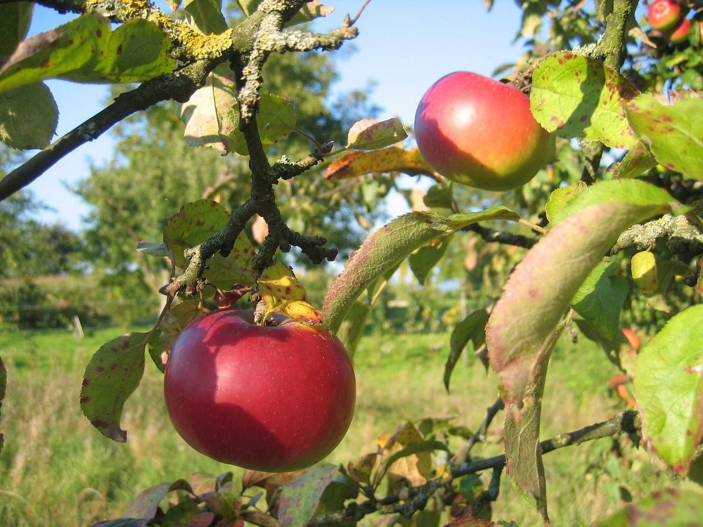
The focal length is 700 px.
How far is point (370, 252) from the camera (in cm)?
25.2
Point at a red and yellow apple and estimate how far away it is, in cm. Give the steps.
Position in the image: (481, 132)
Edges: (420, 101), (542, 166)
Size in the image = sqrt((542 - 420)**2 + (166 - 101)**2) = 138 px
Real size ~ 7.3 cm
Distance = focal length * real size / size in the image = 700 * 7.3 / 138 = 37.0 cm
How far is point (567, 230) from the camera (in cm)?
19.7
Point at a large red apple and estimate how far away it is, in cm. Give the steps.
Position in the image: (259, 391)
Edges: (165, 371), (352, 410)
Size in the image = sqrt((352 - 165)**2 + (410 - 371)**2) = 191 px
Real size ~ 7.4 cm
Distance = focal length * real size / size in the image = 700 * 7.4 / 191 = 27.1 cm
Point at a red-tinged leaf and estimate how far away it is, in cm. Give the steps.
Position in the image: (559, 276)
Edges: (494, 369), (629, 180)
Size in the image = sqrt((629 - 494)**2 + (369 - 180)**2) = 232 px
Real size ~ 6.5 cm
Distance = focal length * real size / size in the image = 700 * 6.5 / 232 = 19.6 cm
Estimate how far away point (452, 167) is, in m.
0.384
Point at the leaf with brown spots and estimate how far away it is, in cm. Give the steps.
Position in the image: (379, 163)
Edges: (328, 167), (426, 162)
Size in the image = sqrt((426 - 328)**2 + (167 - 162)**2) = 98 px
Real size ~ 5.6 cm
Distance = focal length * real size / size in the image = 700 * 5.6 / 98 = 40.0 cm
